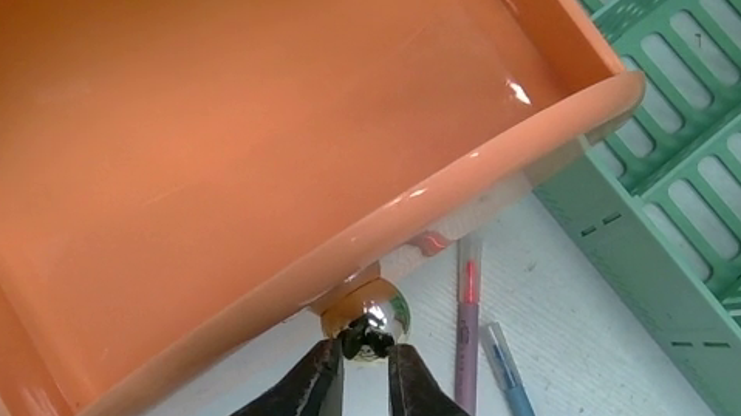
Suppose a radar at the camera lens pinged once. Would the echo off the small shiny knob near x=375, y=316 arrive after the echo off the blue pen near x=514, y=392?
no
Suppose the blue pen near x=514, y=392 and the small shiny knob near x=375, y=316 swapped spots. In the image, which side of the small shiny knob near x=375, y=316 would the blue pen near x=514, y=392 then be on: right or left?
left
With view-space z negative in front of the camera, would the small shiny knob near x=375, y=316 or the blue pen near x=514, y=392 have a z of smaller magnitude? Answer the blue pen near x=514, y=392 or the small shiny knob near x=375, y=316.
the small shiny knob
